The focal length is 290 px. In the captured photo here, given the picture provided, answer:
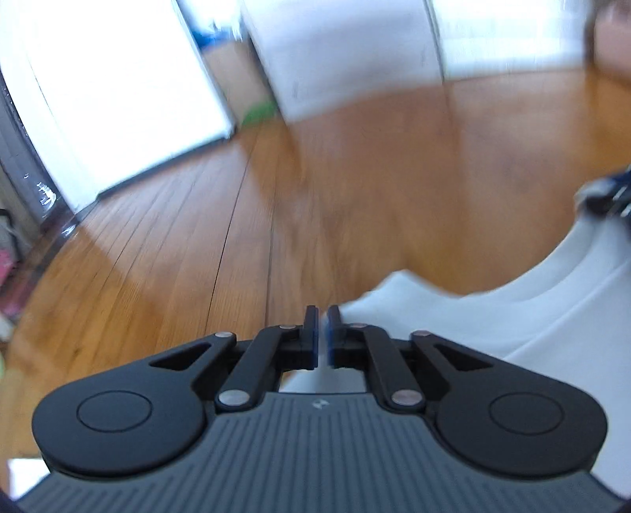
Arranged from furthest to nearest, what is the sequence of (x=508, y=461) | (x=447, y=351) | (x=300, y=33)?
(x=300, y=33)
(x=447, y=351)
(x=508, y=461)

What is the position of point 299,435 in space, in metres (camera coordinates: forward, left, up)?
(0.052, 0.004, -0.036)

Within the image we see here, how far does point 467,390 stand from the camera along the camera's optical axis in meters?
0.06

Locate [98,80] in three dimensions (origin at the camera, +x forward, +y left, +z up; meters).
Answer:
(0.669, 0.741, 0.575)

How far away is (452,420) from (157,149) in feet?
3.41

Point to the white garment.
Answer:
[532, 316]

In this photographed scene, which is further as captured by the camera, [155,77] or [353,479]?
[155,77]

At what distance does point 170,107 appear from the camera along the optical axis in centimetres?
74.9

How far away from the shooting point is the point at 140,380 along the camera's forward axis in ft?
0.20

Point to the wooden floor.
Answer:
(178,245)

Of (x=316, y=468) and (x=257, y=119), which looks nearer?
(x=316, y=468)

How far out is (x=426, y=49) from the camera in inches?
25.14

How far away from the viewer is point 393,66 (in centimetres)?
66.4

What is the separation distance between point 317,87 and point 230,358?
75.6cm

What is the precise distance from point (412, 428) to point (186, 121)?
3.080 feet

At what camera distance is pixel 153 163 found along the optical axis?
87.3cm

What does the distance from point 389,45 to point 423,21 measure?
5.33 inches

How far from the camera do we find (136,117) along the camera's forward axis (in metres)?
0.77

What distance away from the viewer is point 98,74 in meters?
0.65
